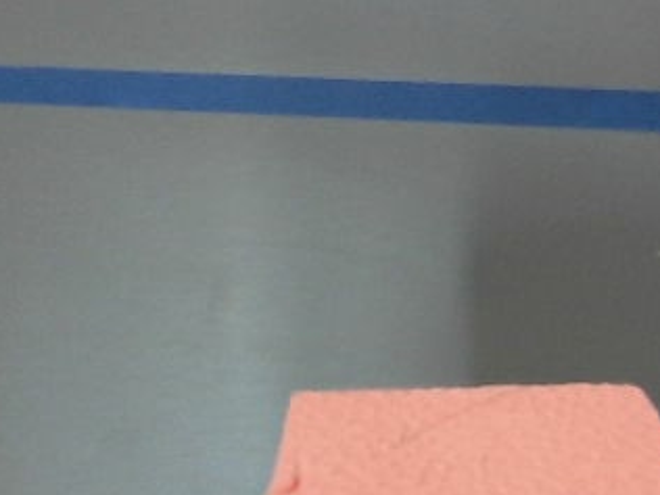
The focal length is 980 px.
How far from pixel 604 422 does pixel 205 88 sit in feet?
0.513

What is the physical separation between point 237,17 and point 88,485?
13.6 centimetres

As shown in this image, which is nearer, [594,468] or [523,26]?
[594,468]

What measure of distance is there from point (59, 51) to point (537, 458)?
0.188m

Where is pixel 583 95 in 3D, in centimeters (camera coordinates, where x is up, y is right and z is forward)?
(3.8, 6.3, 24.0)

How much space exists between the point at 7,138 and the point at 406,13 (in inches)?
4.43

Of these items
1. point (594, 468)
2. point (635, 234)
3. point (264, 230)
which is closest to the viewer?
point (594, 468)

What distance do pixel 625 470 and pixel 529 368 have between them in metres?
0.126

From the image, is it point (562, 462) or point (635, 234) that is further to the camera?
point (635, 234)

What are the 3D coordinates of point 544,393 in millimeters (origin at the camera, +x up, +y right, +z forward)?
(-23, 33, 149)

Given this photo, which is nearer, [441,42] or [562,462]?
[562,462]

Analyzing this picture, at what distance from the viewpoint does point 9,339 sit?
0.918 ft

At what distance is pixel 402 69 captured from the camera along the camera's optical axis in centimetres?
24.9

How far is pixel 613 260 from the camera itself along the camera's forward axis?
0.243 m

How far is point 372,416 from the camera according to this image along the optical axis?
0.145m

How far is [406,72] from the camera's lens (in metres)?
0.249

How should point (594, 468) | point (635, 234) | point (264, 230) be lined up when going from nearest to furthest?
point (594, 468) < point (635, 234) < point (264, 230)

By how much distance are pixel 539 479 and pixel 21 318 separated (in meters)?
0.191

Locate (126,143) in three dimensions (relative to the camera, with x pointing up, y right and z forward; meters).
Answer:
(0.027, -0.053, 0.267)

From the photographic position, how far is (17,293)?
0.278 m

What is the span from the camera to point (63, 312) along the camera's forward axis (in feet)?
0.904

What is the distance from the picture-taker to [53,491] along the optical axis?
0.925 feet

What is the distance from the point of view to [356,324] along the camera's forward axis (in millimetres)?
258
